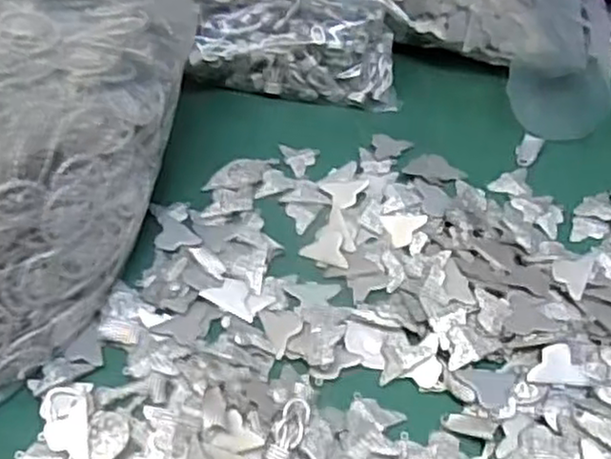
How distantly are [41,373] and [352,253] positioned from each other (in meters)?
0.204

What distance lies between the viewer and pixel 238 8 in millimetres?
570

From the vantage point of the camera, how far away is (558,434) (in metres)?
0.399

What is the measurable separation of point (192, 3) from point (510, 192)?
28.5 cm

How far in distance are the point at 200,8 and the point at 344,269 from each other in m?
0.246

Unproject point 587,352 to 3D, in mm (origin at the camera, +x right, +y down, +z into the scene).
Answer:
(166, 72, 437)

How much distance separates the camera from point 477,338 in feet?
1.413

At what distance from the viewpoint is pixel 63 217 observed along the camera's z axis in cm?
37.4

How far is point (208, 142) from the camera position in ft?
1.797

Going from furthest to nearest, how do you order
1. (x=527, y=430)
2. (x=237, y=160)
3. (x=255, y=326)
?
(x=237, y=160), (x=255, y=326), (x=527, y=430)

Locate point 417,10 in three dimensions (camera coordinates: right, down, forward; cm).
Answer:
(8.8, -17.2, 56.8)

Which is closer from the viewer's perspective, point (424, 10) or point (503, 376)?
point (503, 376)

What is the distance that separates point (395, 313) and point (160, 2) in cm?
31.2

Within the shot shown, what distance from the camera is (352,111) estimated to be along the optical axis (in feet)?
1.891

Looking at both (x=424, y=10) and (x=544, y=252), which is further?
(x=424, y=10)

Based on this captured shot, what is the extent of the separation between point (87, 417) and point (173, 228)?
14.0 centimetres

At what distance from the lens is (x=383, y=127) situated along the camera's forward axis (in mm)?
563

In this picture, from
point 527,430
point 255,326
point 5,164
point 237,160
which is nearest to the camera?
point 5,164

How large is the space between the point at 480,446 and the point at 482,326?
2.72 inches

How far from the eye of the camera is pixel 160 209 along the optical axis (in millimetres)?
503

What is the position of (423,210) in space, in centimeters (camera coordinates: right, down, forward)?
(8.1, -1.3, 50.2)

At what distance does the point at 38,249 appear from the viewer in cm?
38.2

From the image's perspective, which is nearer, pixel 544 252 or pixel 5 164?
pixel 5 164
